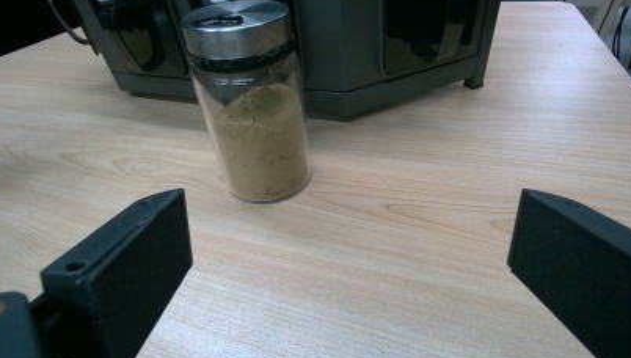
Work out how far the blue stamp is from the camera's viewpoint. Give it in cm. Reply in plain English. I don't see the blue stamp anywhere in the frame.
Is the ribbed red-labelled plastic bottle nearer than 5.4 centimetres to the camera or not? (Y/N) I can't spot any ribbed red-labelled plastic bottle.
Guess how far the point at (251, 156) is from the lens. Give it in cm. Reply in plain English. Depth: 14.5 centimetres.
